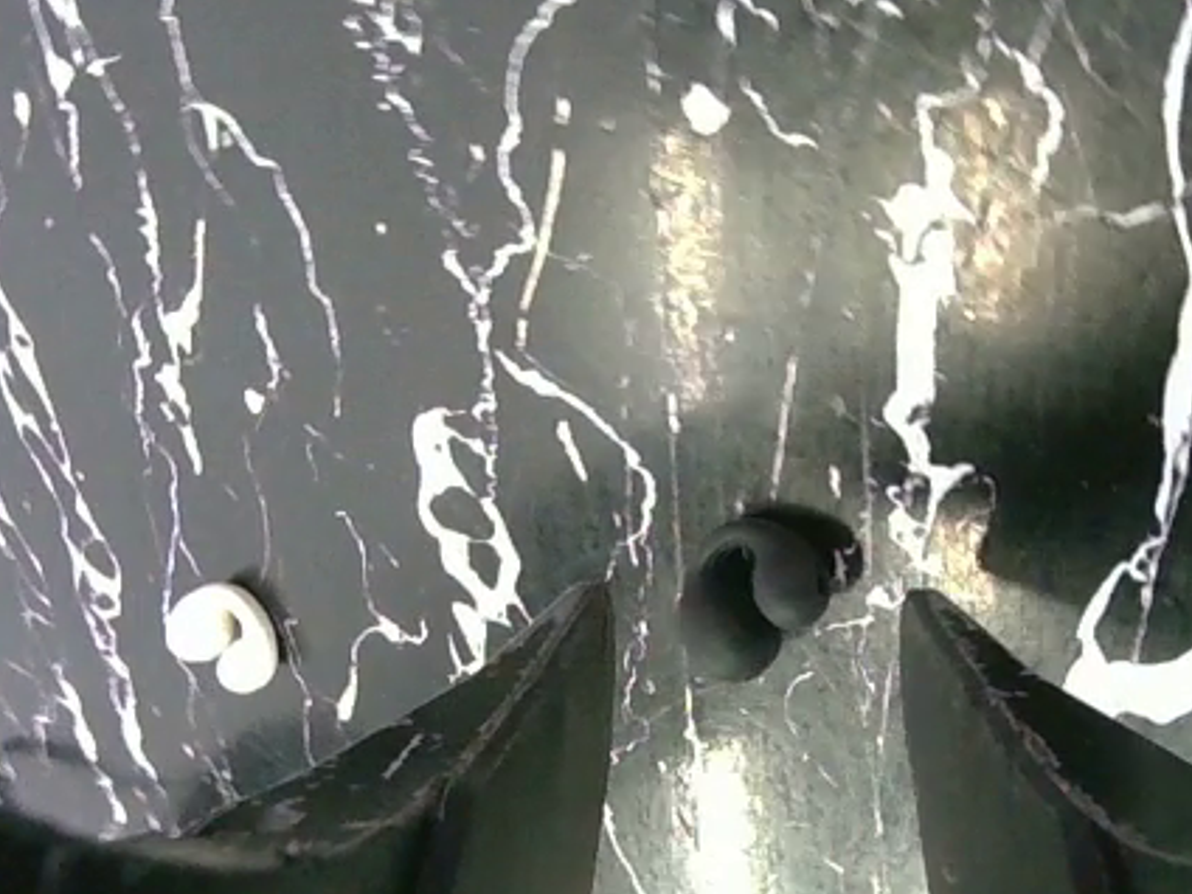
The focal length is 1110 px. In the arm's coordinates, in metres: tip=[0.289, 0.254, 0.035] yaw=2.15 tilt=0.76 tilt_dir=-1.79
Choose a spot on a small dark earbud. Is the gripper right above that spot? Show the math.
Small dark earbud: pixel (766, 586)
Going straight down, the gripper lands at: (843, 546)
Offset right in the image ~ -0.007 m
Offset up in the image ~ -0.006 m
Image right, in the arm's axes = (cos(yaw), sin(yaw)) = (cos(2.15), sin(2.15)) = (-0.547, 0.837)
Image up, in the arm's axes = (-sin(yaw), cos(yaw)) = (-0.837, -0.547)
Move = offset right * image right + offset up * image up = -0.007 * (-0.547, 0.837) + (-0.006) * (-0.837, -0.547) = (0.009, -0.003) m
Goal = tip + move = (0.289, 0.254) + (0.009, -0.003) = (0.298, 0.251) m
Length of the move = sqrt(0.009**2 + (-0.003)**2) = 0.009 m
Lined up (within 0.02 m)? 0.009 < 0.02, so yes
